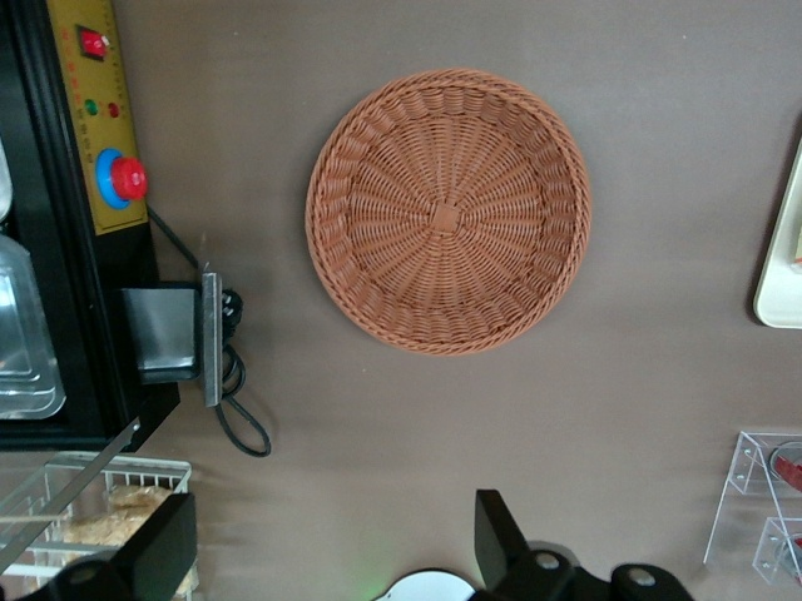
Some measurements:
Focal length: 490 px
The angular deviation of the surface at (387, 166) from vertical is 89 degrees.
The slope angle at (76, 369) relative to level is 0 degrees.
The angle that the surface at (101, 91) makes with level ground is 88 degrees.
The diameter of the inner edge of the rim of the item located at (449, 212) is 0.273 m.
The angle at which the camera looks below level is 73 degrees.
